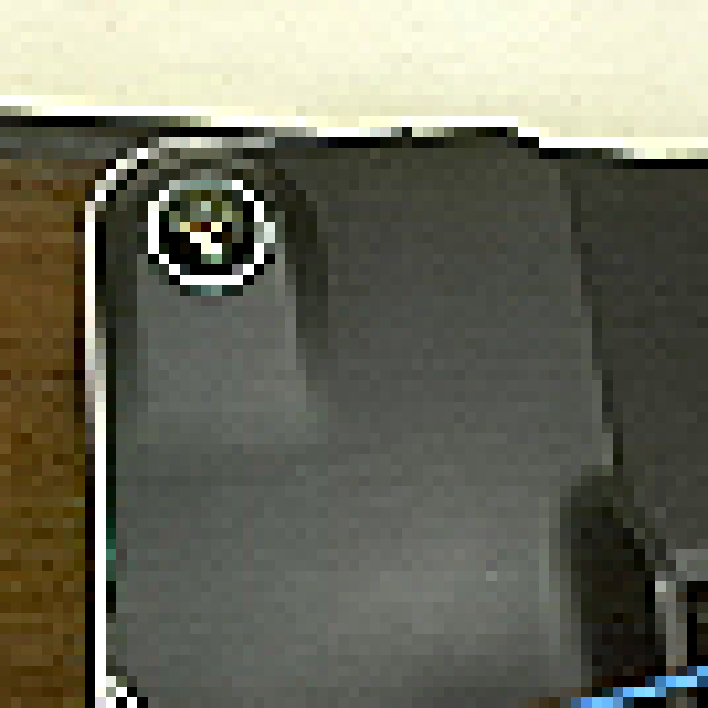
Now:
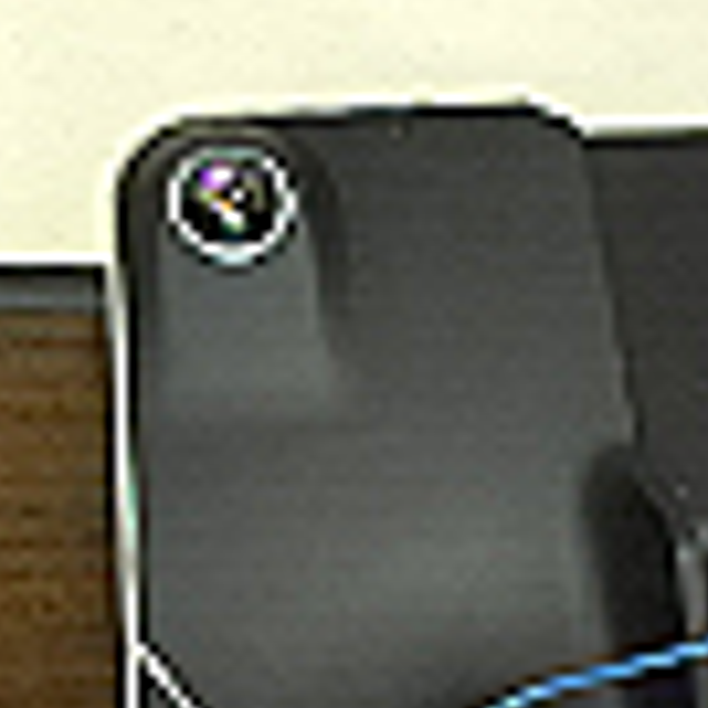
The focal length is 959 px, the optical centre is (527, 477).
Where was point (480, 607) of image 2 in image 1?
[458, 640]
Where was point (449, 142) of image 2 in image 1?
[429, 172]
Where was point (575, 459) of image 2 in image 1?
[555, 490]
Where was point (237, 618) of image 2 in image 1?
[214, 651]
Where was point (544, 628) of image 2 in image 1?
[523, 660]
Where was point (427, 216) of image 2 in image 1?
[407, 246]
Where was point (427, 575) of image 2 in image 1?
[405, 608]
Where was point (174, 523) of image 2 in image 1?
[151, 556]
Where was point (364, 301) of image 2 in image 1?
[343, 331]
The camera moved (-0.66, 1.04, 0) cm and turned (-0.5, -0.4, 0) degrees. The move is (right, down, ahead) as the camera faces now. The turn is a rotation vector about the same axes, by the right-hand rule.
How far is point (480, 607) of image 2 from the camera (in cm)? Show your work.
Match in image 1: (458, 640)
Lens distortion: small
Corrected for the turn = (458, 640) rotated by (0.5, 0.4, 0) degrees = (465, 631)
Parallax in y = 631 - 607 = 24 px
Pixels from centre = 631 - 477 = 154 px
Depth = (focal length * move down - pixels from centre * move ahead) / parallax = (959 * 1.04 - 154 * 0) / 24 = (997.36 - 0) / 24 = 997.36 / 24 = 41.6 cm
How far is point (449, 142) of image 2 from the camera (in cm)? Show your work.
Match in image 1: (429, 172)
Lens distortion: small
Corrected for the turn = (429, 172) rotated by (0.5, 0.4, 0) degrees = (435, 163)
Parallax in y = 163 - 142 = 21 px
Pixels from centre = 163 - 477 = -314 px
Depth = (focal length * move down - pixels from centre * move ahead) / parallax = (959 * 1.04 - (-314) * 0) / 21 = (997.36 - 0) / 21 = 997.36 / 21 = 47.5 cm
